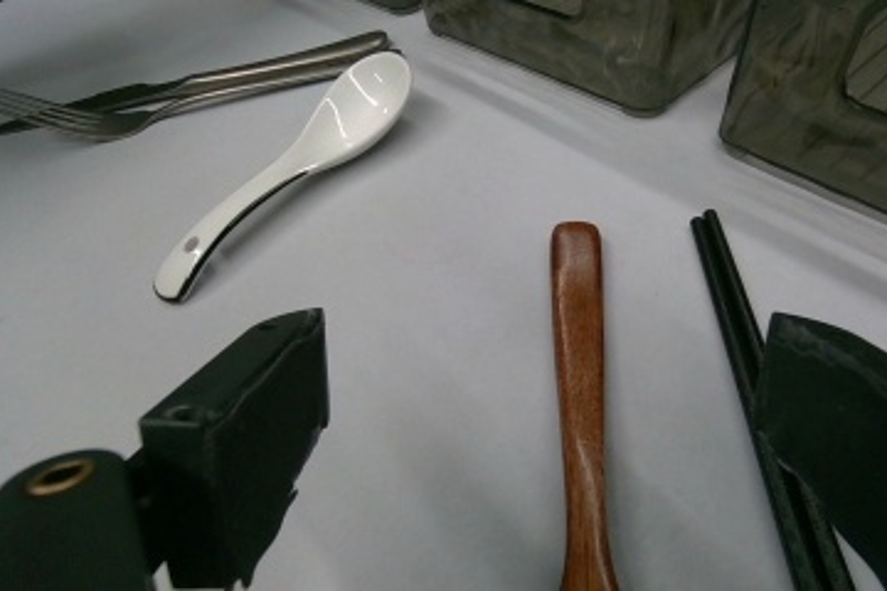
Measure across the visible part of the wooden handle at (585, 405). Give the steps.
Real size ≈ 1.0 cm
Opposite edges: (561, 407), (603, 405)
Size in pixels = √((603 − 561)² + (407 − 405)²) = 42 px
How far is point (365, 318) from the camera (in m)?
0.17
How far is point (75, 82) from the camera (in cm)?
31.0
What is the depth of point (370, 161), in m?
0.22
